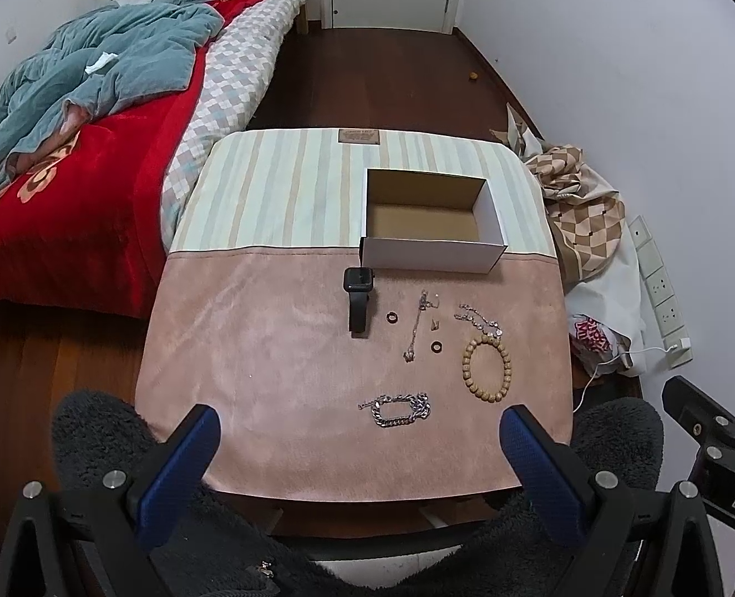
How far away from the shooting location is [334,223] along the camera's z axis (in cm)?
48.4

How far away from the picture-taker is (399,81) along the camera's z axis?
1.495 meters

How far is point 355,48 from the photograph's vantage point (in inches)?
66.07

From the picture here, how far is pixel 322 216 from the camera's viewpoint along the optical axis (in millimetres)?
488

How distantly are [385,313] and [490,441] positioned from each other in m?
0.205

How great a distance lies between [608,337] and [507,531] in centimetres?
64.6

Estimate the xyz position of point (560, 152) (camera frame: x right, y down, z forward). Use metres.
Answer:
(0.571, -0.433, 0.819)

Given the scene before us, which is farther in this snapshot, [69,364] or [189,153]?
[69,364]

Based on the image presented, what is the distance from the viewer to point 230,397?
0.366 meters

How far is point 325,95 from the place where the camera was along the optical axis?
1393 millimetres

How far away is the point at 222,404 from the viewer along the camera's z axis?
362 mm

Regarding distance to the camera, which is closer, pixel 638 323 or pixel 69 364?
pixel 638 323

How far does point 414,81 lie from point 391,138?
1.267 metres

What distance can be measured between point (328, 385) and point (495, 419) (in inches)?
8.09

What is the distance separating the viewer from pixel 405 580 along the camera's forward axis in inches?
11.24

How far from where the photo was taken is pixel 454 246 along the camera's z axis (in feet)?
1.309

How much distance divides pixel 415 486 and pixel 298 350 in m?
0.211

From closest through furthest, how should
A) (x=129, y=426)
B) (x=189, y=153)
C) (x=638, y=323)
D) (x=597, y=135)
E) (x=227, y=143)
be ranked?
(x=129, y=426)
(x=189, y=153)
(x=227, y=143)
(x=638, y=323)
(x=597, y=135)

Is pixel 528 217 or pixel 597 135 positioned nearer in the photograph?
pixel 528 217

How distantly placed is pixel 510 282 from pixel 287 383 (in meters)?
0.331

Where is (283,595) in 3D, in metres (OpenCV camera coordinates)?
(-0.084, 0.302, 0.239)

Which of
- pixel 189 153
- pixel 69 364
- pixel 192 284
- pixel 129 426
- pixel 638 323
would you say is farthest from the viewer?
pixel 69 364

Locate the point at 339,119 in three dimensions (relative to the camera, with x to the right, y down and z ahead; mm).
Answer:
(-116, -763, 1303)
